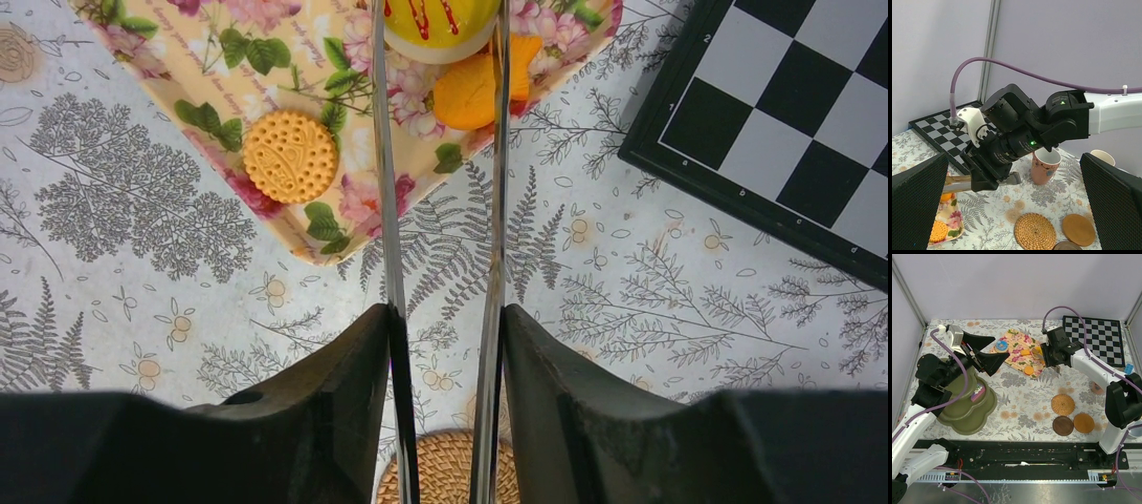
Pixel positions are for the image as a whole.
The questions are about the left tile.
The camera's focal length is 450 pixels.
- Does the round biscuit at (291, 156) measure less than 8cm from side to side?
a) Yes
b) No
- a
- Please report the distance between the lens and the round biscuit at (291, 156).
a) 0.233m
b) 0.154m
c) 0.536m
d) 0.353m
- a
